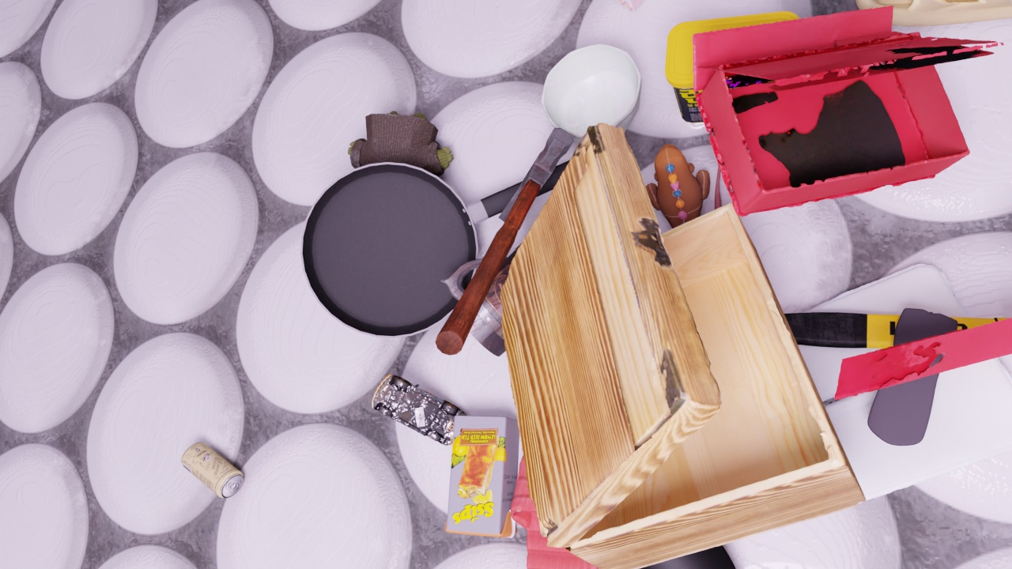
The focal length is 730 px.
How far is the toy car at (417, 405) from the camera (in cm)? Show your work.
Edges: (373, 395), (454, 435)
Real size ≈ 10.5 cm
Apparent size = √((454 − 373)² + (435 − 395)²) = 90 px
Distance = focal length × real size / apparent size = 730 × 10.5 / 90 = 85.2 cm
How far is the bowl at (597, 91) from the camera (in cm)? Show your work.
Edges: (542, 90), (640, 90)
Real size ≈ 11.5 cm
Apparent size = 640 − 542 = 98 px
Distance = focal length × real size / apparent size = 730 × 11.5 / 98 = 85.7 cm
